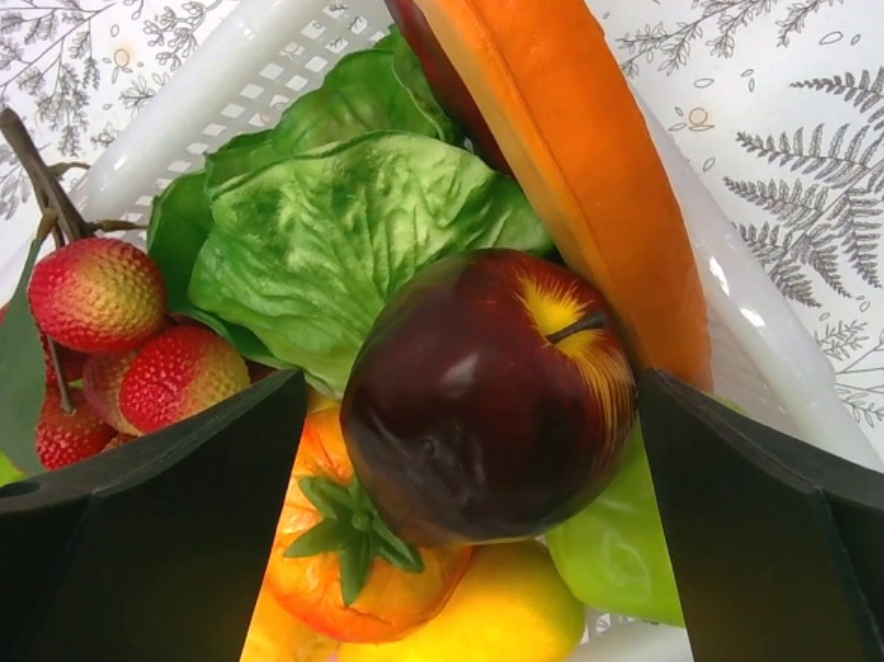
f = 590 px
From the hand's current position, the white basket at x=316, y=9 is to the left.
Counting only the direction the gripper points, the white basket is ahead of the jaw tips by eleven centimetres.
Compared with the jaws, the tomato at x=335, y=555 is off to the left.
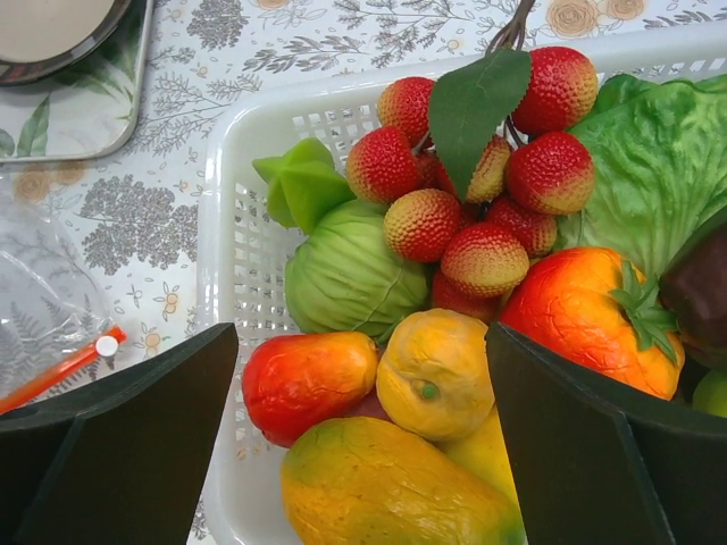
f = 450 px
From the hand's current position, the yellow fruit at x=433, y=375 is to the right.
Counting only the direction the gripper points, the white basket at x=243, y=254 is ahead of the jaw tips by eleven centimetres.
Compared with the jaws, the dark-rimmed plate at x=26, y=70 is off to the left.
